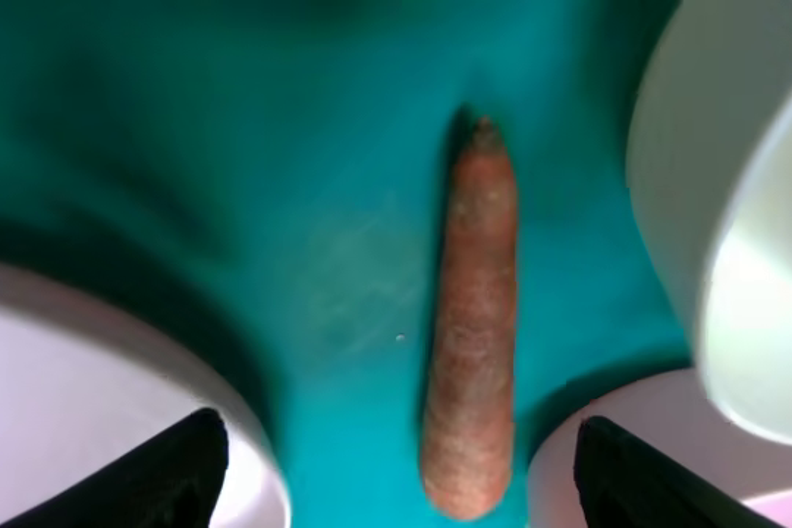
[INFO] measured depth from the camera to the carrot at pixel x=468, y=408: 0.12 metres
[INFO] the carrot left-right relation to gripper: right
